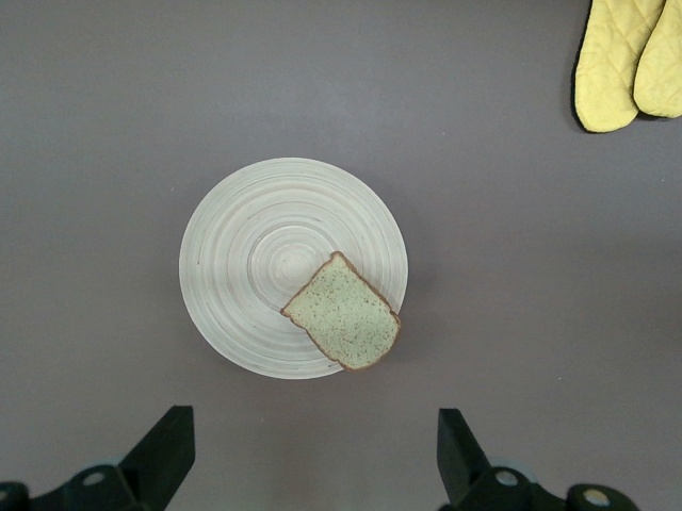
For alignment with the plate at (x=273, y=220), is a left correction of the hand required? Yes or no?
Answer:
Yes.
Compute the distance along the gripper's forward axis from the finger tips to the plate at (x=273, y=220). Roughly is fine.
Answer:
Approximately 40 cm.
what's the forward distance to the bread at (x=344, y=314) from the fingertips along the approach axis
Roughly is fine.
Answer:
Approximately 39 cm.
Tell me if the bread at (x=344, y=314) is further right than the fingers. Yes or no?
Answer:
Yes.
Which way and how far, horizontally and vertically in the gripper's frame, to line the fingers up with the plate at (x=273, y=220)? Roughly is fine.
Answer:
Left by 9 cm, up by 8 cm.
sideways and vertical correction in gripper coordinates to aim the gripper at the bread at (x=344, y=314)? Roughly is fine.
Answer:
Right by 1 cm, down by 4 cm.
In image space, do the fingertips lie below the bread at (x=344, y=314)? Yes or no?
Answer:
Yes.
